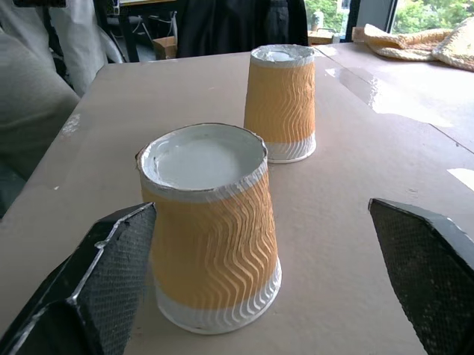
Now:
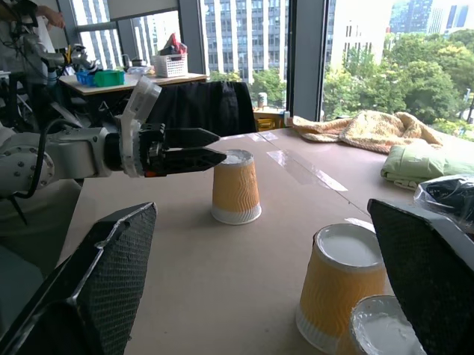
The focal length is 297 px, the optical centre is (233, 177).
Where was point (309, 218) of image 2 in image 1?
[391, 163]
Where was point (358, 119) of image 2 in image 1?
[466, 27]
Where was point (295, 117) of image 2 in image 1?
[368, 26]
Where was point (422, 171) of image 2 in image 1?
out of view
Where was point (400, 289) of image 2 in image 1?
on the gripper
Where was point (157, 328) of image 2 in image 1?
hidden
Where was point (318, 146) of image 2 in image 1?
[400, 66]
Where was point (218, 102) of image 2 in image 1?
[265, 13]
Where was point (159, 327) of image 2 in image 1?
hidden
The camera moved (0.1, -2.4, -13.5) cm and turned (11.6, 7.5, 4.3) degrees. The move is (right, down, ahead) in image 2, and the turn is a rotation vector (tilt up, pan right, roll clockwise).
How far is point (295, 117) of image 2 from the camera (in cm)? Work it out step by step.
Match in image 1: (368, 26)
Lens distortion: small
Corrected for the turn = (368, 26) rotated by (-11.6, -7.5, -4.3) degrees = (307, 93)
Shift in y = 93 - 117 = -24 px
Pixels from centre = 93 - 177 = -84 px
Depth = (focal length * move down - pixels from centre * move ahead) / shift = (297 * (-2.4) - (-84) * (-13.5)) / (-24) = (-712.8 - 1134) / (-24) = -1846.8 / (-24) = 77.0 cm
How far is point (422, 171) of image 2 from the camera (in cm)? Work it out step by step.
Match in image 1: out of view, so can't triangulate
Depth by eye: about 45.6 cm
